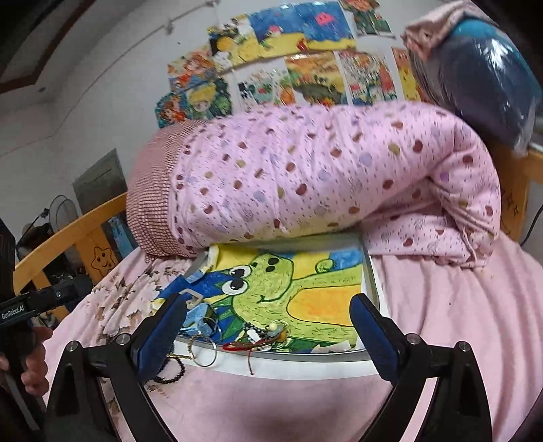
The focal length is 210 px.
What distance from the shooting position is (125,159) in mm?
1159

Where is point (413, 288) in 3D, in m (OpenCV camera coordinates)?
(0.224, 0.079, 0.257)

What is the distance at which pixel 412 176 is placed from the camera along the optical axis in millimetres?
248

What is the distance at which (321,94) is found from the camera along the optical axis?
81.9cm

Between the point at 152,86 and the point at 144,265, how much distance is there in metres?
1.133

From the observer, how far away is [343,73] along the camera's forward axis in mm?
739

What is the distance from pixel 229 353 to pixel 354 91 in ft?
3.689

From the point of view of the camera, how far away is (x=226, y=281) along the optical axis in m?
0.407

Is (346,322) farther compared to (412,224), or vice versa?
(412,224)

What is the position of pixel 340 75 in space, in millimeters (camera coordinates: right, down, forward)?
(354, -789, 747)

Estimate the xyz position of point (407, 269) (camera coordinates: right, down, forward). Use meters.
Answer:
(0.238, 0.054, 0.295)

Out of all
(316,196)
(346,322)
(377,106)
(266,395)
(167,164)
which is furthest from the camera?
(167,164)

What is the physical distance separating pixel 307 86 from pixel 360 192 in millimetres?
854

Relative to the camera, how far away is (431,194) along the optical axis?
0.956 feet

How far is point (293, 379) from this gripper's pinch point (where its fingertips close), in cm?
15.6

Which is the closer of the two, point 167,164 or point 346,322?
point 346,322

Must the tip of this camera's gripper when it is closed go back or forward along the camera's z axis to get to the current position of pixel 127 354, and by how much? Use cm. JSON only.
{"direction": "back", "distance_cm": 7.2}

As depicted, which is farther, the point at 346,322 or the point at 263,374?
the point at 346,322

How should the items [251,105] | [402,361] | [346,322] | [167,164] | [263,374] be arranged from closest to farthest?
[402,361]
[263,374]
[346,322]
[167,164]
[251,105]

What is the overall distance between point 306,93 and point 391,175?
0.839 meters

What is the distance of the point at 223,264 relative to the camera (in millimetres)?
459

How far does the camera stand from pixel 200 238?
0.430 metres

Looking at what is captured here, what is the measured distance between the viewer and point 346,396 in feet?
0.541

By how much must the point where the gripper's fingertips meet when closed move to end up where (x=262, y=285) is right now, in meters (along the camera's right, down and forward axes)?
(-0.011, 0.050, 0.241)

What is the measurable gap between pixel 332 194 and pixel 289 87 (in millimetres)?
855

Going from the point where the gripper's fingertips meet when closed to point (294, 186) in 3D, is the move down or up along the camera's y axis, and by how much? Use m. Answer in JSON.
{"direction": "up", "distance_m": 0.117}

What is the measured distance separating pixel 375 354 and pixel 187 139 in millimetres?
576
